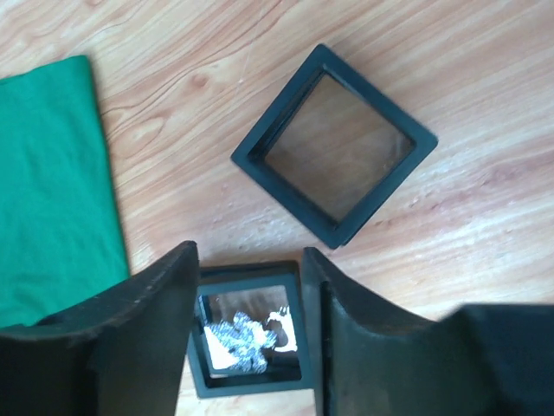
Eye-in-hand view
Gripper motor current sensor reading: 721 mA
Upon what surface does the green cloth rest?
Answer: A wood-grain surface
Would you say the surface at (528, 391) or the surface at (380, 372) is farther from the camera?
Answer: the surface at (380, 372)
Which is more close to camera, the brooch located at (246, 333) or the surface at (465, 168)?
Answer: the surface at (465, 168)
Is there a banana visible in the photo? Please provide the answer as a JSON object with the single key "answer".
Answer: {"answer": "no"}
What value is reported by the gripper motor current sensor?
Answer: The gripper motor current sensor reports 721 mA.
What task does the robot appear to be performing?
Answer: Grasping or placing a small framed case
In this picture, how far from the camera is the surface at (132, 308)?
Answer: 8.1 cm
